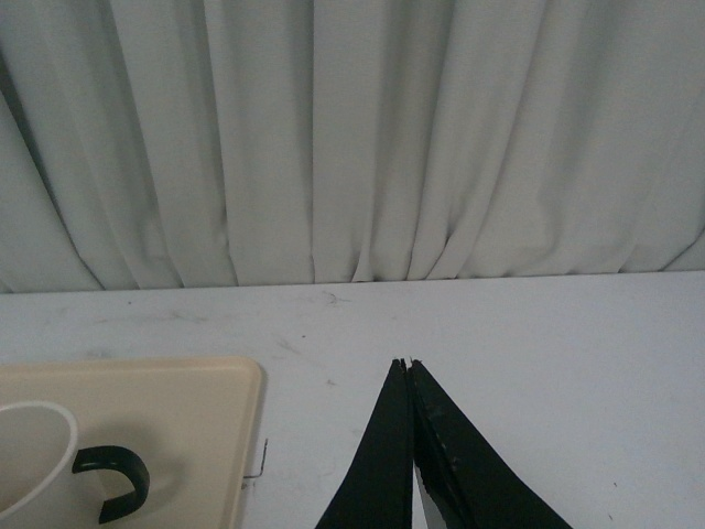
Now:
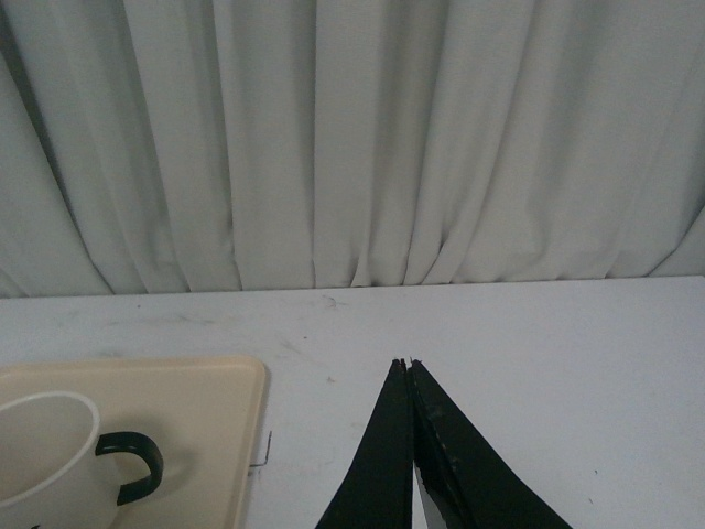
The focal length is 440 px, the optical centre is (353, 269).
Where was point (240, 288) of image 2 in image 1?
[236, 283]
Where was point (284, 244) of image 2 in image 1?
[282, 237]
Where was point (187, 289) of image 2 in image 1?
[180, 284]
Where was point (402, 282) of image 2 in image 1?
[406, 277]
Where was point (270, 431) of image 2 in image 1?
[266, 439]
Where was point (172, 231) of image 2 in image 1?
[162, 225]
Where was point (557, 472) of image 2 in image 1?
[573, 484]
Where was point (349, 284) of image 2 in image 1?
[350, 279]
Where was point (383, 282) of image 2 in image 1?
[386, 277]
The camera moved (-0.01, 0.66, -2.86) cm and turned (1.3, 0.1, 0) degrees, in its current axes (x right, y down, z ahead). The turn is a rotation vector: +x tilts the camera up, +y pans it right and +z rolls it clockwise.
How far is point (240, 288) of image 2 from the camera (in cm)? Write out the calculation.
Match in image 1: (236, 283)
Lens distortion: small
With the camera's turn undone = (236, 283) rotated by (-1.3, -0.1, 0) degrees = (235, 293)
Shift in x = 235 - 240 = -5 px, too small to triangulate
Depth ≈ 60.8 cm
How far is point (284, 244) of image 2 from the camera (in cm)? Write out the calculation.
Match in image 1: (282, 237)
Lens distortion: small
With the camera's turn undone = (282, 237) rotated by (-1.3, -0.1, 0) degrees = (281, 247)
Shift in x = 281 - 284 = -3 px, too small to triangulate
Depth ≈ 55.5 cm
